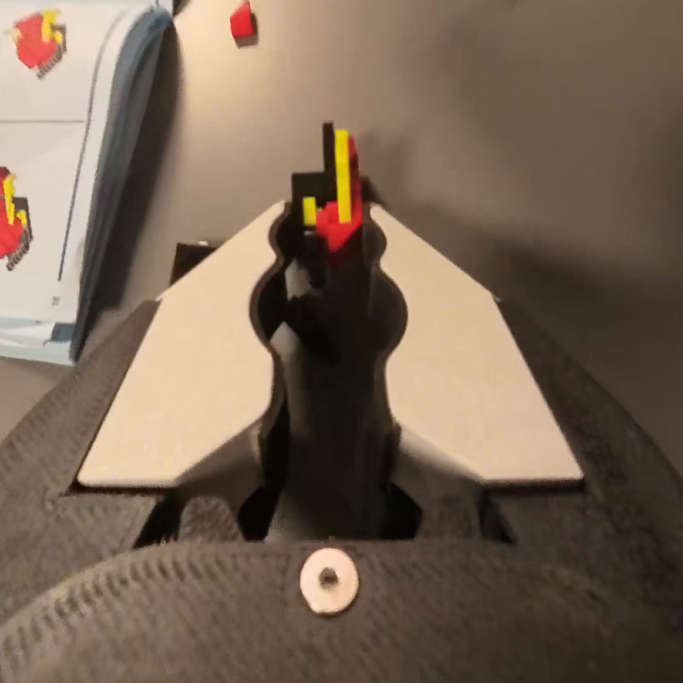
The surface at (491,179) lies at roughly 15 cm from the camera.
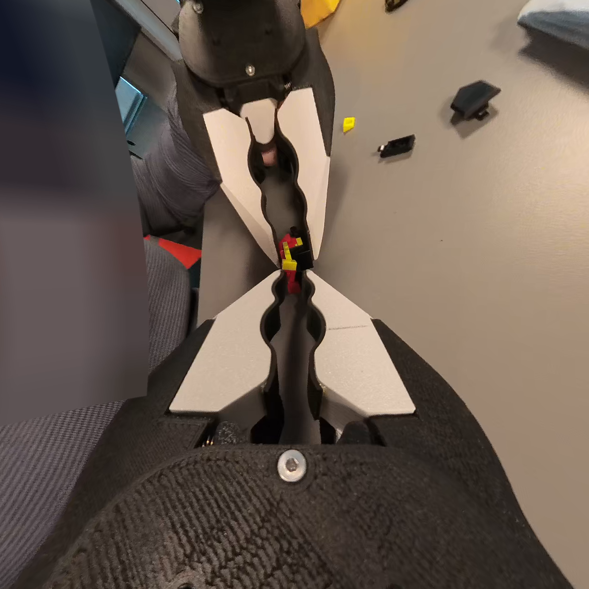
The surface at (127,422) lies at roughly 6 cm from the camera.
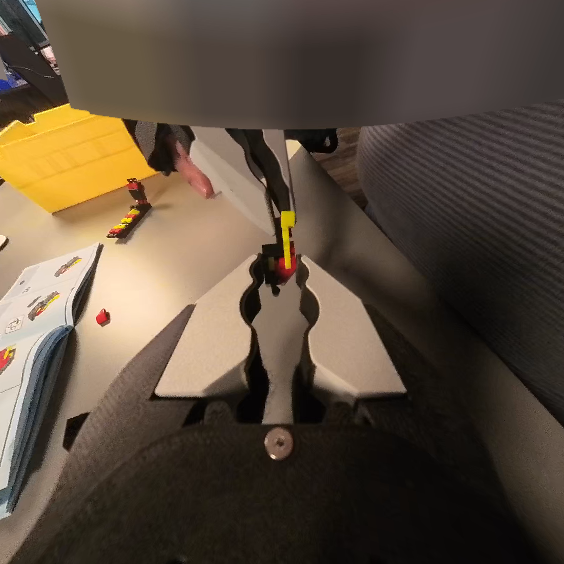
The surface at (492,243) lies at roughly 12 cm from the camera.
